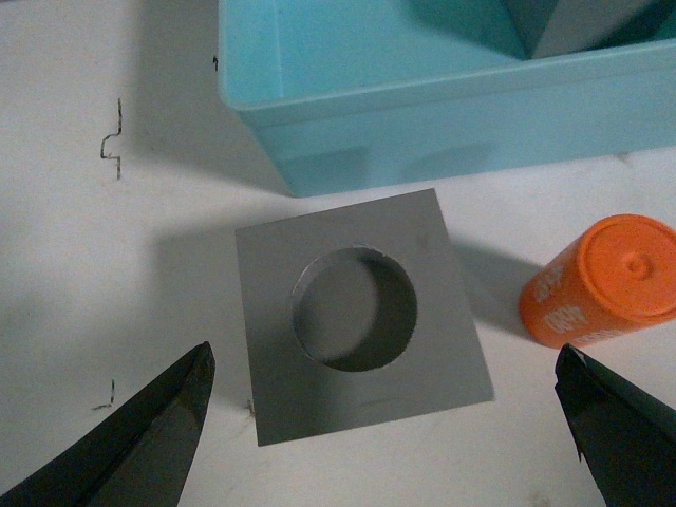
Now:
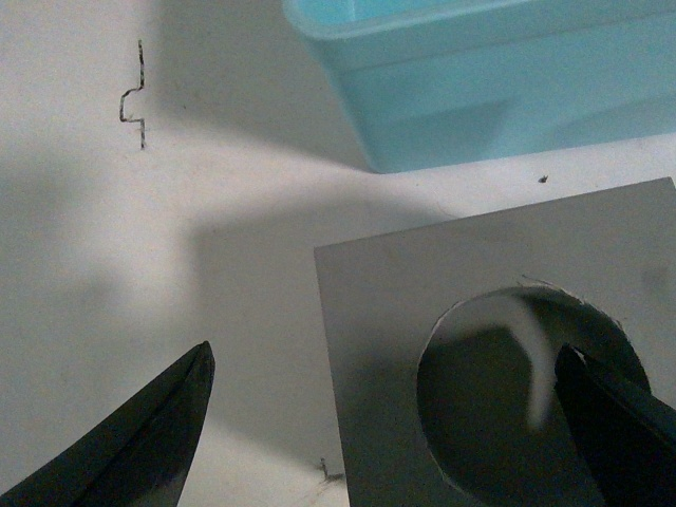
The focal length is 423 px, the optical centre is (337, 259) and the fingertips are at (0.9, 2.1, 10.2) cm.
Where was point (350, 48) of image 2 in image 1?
[256, 115]
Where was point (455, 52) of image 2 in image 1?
[318, 119]
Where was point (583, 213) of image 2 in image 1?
[388, 207]
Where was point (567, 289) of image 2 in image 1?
[376, 248]
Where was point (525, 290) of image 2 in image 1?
[357, 251]
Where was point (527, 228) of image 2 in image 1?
[357, 216]
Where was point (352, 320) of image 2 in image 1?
[256, 270]
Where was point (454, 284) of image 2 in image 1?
[317, 248]
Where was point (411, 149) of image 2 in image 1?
[311, 179]
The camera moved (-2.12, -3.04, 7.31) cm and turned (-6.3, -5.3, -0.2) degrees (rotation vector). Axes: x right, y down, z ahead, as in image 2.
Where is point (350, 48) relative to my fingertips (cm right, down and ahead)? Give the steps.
Same point in image 1: (256, 115)
Lens distortion: small
With the camera's turn undone = (256, 115) rotated by (6.3, 5.3, 0.2) degrees = (294, 63)
Parallax in x = 294 − 350 = -56 px
Pixels from centre = 294 − 337 = -43 px
Depth = (focal length × move right − pixels from centre × move ahead) ÷ parallax = (423 × (-2.12) − (-43) × 7.31) ÷ (-56) = (-896.76 − (-314.33)) ÷ (-56) = -582.43 ÷ (-56) = 10.4 cm
Right of the camera = (x − centre x) × depth ÷ focal length = (350 − 337) × 10.4 ÷ 423 = 0.3 cm
Down from the camera = (y − centre y) × depth ÷ focal length = (48 − 259) × 10.4 ÷ 423 = -5.2 cm
From the fingertips = (right, down, depth) − fingertips = (0.3, -5.2, 10.4) − (0.9, 2.1, 10.2) = (-0.6, -7.3, 0.2) cm
Is that point where the fingertips would close? no
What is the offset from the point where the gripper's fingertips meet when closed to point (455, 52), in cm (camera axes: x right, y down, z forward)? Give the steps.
Same point in image 1: (318, 119)
Lens distortion: small
With the camera's turn undone = (318, 119) rotated by (6.3, 5.3, 0.2) degrees = (358, 65)
Parallax in x = 358 − 455 = -97 px
Pixels from centre = 358 − 337 = 21 px
Depth = (focal length × move right − pixels from centre × move ahead) ÷ parallax = (423 × (-2.12) − 21 × 7.31) ÷ (-97) = (-896.76 − 153.51) ÷ (-97) = -1050.27 ÷ (-97) = 10.8 cm
Right of the camera = (x − centre x) × depth ÷ focal length = (455 − 337) × 10.8 ÷ 423 = 3.0 cm
Down from the camera = (y − centre y) × depth ÷ focal length = (52 − 259) × 10.8 ÷ 423 = -5.3 cm
From the fingertips = (right, down, depth) − fingertips = (3.0, -5.3, 10.8) − (0.9, 2.1, 10.2) = (2.1, -7.4, 0.6) cm
Is that point where the fingertips would close? no
